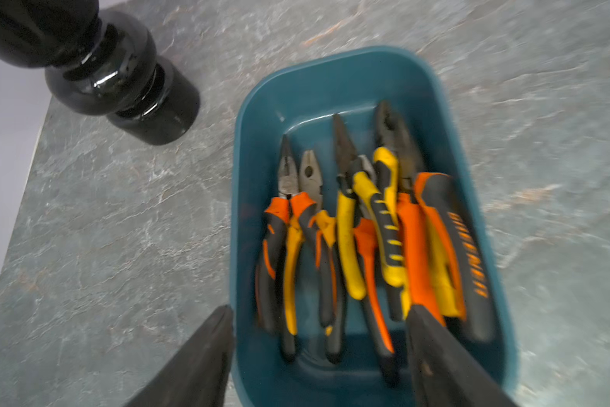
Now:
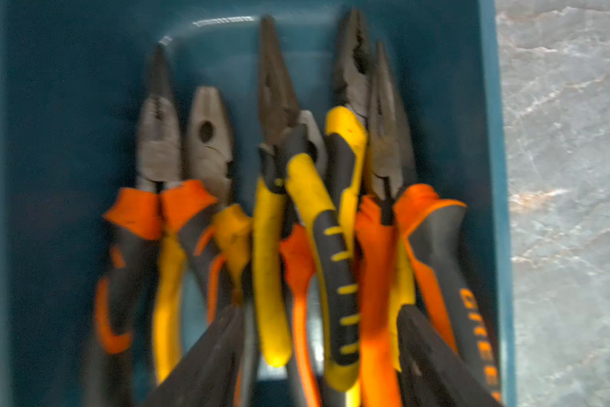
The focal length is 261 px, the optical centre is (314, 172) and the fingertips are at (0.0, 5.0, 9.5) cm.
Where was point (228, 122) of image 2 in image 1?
[319, 167]
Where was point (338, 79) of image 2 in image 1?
[377, 135]
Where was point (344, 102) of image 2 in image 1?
[382, 145]
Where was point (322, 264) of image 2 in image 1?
[376, 216]
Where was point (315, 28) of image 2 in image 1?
[362, 114]
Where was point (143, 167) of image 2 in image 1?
[281, 188]
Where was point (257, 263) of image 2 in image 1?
[340, 238]
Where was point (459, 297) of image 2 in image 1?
[450, 218]
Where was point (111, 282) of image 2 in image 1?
[268, 241]
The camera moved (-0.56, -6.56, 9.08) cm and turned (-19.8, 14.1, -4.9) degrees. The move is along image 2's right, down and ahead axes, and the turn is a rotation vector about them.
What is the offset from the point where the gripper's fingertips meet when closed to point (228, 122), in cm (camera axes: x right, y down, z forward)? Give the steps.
In image 1: (319, 167)
Lens distortion: small
Corrected for the turn = (319, 167) rotated by (19.8, -14.1, 4.9) degrees = (256, 68)
Disparity in y = 68 - 122 = -54 px
Pixels from centre = 68 - 172 = -104 px
Depth = (focal length * move down - pixels from centre * move ahead) / disparity = (261 * (-6.56) - (-104) * 9.08) / (-54) = (-1712.16 - (-944.32)) / (-54) = -767.84 / (-54) = 14.2 cm
Right of the camera ~ -4.7 cm
Down from the camera ~ -2.5 cm
From the fingertips = (right, down, depth) - fingertips = (-4.7, -2.5, 14.2) - (0.0, 5.0, 9.5) = (-4.7, -7.5, 4.7) cm
Between the fingers? no
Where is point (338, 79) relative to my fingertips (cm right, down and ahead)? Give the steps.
In image 1: (377, 135)
Lens distortion: small
Corrected for the turn = (377, 135) rotated by (19.8, -14.1, 4.9) degrees = (322, 40)
Disparity in y = 40 - 79 = -39 px
Pixels from centre = 40 - 172 = -132 px
Depth = (focal length * move down - pixels from centre * move ahead) / disparity = (261 * (-6.56) - (-132) * 9.08) / (-39) = (-1712.16 - (-1198.56)) / (-39) = -513.6 / (-39) = 13.2 cm
Right of the camera ~ 1.2 cm
Down from the camera ~ -4.3 cm
From the fingertips = (right, down, depth) - fingertips = (1.2, -4.3, 13.2) - (0.0, 5.0, 9.5) = (1.2, -9.3, 3.7) cm
Between the fingers? no
